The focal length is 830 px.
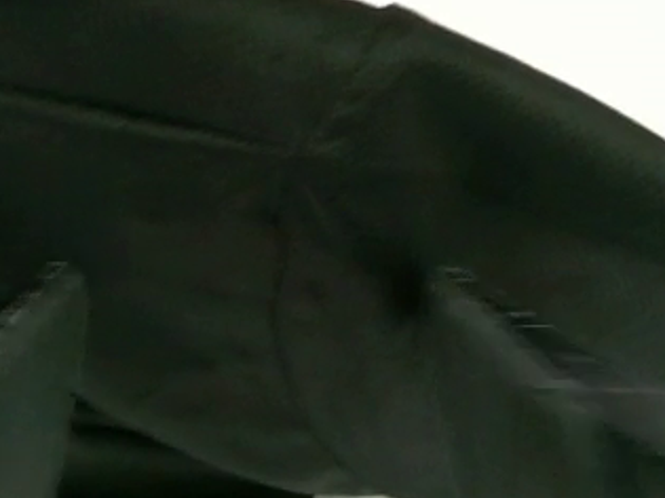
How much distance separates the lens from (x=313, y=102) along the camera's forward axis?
0.397ft

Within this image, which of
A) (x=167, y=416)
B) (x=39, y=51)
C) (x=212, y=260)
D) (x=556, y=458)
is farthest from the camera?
(x=167, y=416)

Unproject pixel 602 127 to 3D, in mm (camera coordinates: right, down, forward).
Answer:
(41, -19, 129)

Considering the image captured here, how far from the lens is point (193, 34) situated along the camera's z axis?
0.377ft

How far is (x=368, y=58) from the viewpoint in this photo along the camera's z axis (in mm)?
119

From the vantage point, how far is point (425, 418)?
159mm

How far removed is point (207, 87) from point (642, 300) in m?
0.081

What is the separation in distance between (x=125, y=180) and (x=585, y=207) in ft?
0.240

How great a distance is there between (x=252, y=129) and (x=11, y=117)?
36 mm

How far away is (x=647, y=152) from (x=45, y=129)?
0.093m

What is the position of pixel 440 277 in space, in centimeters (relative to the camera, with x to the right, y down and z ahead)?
(1.7, 0.4, 13.8)

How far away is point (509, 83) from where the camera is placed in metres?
0.124

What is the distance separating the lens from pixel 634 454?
70 mm

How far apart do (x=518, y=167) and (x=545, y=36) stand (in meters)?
0.390

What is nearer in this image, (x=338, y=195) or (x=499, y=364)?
(x=499, y=364)

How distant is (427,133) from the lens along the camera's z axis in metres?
0.127

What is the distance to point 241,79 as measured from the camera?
11.8 cm

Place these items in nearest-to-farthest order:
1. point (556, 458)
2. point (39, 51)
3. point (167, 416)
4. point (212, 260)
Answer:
point (556, 458) → point (39, 51) → point (212, 260) → point (167, 416)

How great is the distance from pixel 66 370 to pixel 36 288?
14mm

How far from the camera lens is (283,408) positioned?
0.530ft

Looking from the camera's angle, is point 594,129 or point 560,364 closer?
point 560,364

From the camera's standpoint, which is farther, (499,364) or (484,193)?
(484,193)

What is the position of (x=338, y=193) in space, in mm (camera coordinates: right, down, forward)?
(1, -9, 130)
